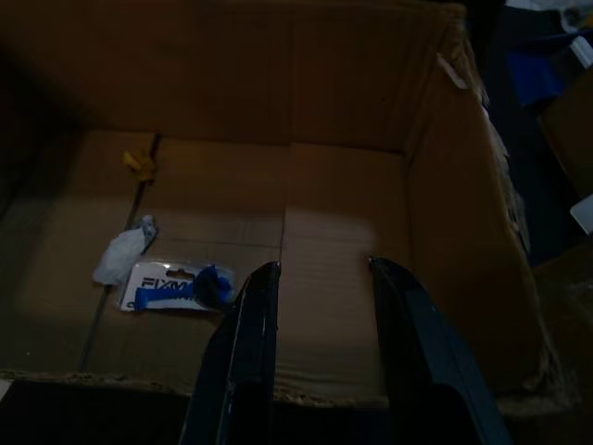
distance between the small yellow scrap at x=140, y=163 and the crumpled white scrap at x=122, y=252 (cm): 10.2
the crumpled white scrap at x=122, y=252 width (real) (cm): 3.3
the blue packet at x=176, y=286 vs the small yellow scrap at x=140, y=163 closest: blue packet
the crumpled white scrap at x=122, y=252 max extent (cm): 7.9
